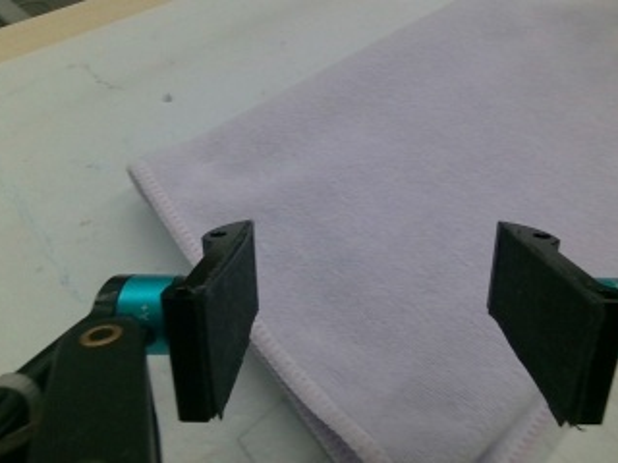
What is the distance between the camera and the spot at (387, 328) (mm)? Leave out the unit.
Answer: 154
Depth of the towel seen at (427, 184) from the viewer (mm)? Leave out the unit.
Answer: 194
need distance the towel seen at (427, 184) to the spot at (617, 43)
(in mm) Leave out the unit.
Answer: 188
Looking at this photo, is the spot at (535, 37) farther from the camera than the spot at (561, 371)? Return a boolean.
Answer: True
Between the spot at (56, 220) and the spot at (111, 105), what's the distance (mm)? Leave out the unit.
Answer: 80
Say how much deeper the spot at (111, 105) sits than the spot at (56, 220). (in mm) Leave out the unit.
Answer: 45
